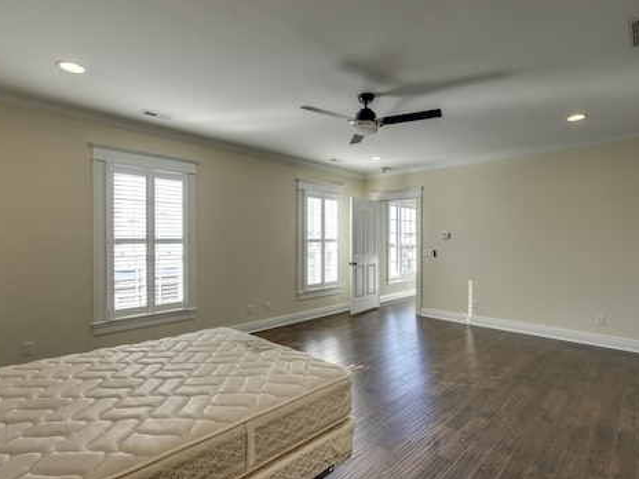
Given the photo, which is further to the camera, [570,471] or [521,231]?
[521,231]

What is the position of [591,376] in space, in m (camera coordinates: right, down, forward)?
(2.80, 1.41, 3.45)

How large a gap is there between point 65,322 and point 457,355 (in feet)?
14.2

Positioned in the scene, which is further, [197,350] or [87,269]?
[87,269]

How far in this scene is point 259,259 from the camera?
5387mm

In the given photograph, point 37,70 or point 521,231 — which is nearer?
point 37,70

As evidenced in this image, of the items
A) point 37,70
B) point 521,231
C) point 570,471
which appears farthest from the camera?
point 521,231

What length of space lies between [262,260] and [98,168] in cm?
242

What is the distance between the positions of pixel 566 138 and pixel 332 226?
3.82 metres

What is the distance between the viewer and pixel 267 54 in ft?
8.34

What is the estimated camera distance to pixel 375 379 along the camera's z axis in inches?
137

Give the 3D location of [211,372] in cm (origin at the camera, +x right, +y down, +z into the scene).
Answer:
(-60, 75, 200)

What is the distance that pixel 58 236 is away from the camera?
365 cm

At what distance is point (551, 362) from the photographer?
3.84m

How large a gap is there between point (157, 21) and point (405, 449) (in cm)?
319

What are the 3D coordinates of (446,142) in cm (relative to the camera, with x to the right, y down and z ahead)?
(176, -134, 468)

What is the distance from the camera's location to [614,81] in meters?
2.79

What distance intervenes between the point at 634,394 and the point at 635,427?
0.72 metres

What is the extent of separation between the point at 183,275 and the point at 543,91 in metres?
4.43

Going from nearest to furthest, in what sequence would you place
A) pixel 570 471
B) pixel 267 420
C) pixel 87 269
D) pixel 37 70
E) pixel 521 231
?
1. pixel 267 420
2. pixel 570 471
3. pixel 37 70
4. pixel 87 269
5. pixel 521 231

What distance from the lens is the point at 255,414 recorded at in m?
1.57

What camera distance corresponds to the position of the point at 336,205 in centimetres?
662

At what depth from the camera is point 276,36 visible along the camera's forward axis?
91.4 inches
